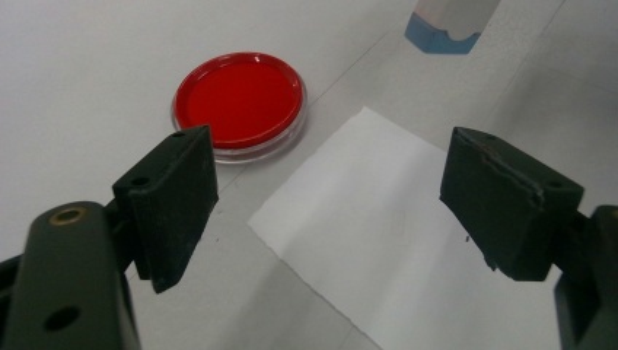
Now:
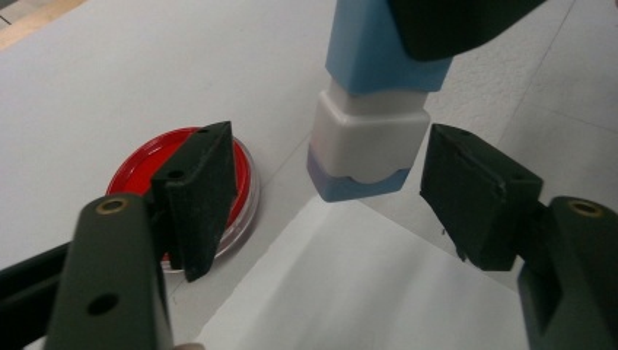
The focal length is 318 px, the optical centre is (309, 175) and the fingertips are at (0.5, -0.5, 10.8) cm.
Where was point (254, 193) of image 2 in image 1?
[303, 110]
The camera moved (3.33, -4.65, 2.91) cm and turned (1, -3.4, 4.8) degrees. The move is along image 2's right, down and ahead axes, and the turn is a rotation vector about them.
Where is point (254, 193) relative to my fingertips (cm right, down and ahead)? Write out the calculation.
Match in image 1: (303, 110)
Lens distortion: small
With the camera's turn undone = (303, 110) rotated by (-1, 3.4, -4.8) degrees = (317, 116)
Shift in y = 116 - 193 = -77 px
Pixels from centre = 116 - 175 = -59 px
Depth = (focal length * move down - pixels from centre * move ahead) / shift = (318 * (-4.65) - (-59) * 2.91) / (-77) = (-1478.7 - (-171.69)) / (-77) = -1307.01 / (-77) = 17.0 cm
Right of the camera = (x - centre x) * depth / focal length = (254 - 309) * 17.0 / 318 = -2.9 cm
Down from the camera = (y - centre y) * depth / focal length = (193 - 175) * 17.0 / 318 = 1.0 cm
From the fingertips = (right, down, depth) - fingertips = (-2.9, 1.0, 17.0) - (0.5, -0.5, 10.8) = (-3.4, 1.5, 6.2) cm
Would closing now pinch that exact spot? no
